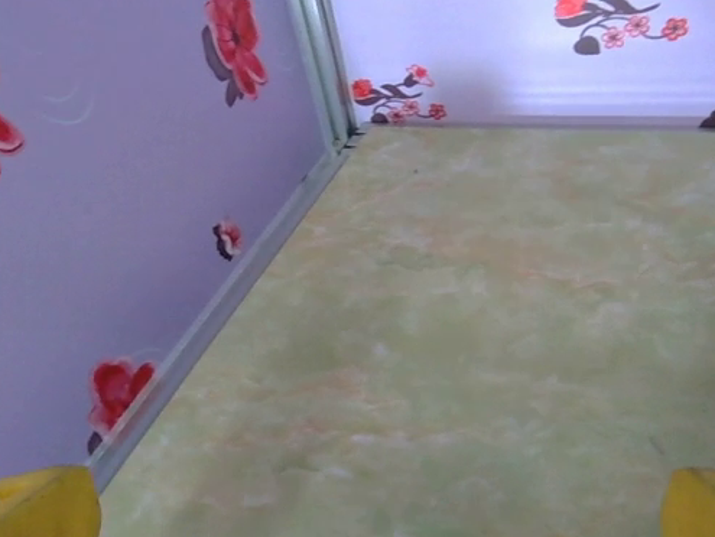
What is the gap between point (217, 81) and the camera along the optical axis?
517 millimetres

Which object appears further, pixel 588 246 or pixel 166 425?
pixel 588 246

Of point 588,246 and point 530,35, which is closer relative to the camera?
point 588,246

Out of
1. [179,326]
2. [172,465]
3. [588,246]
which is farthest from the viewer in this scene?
[179,326]

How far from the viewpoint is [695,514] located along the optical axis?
82 millimetres

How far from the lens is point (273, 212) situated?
61.8 centimetres

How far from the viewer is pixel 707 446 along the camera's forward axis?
0.293 m

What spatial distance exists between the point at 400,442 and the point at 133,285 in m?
0.252

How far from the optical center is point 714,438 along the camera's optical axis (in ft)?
0.970

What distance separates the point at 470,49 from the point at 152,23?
1.031ft

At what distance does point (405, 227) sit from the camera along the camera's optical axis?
1.616 feet

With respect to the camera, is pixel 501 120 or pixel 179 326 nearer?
pixel 179 326

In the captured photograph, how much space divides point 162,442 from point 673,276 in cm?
36.5

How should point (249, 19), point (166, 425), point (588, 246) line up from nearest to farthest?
point (166, 425) < point (588, 246) < point (249, 19)

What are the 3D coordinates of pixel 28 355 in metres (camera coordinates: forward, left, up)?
(0.379, 0.219, -0.058)

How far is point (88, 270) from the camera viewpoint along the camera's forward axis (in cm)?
41.5

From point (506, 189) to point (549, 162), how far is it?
0.189ft

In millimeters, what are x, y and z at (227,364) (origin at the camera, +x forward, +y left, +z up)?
(412, 94, -70)

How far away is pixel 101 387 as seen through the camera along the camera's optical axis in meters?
0.435

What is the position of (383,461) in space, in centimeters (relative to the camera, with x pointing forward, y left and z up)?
(32.7, -1.5, -11.2)

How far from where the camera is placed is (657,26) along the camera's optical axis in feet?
1.670

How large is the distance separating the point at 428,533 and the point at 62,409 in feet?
0.906
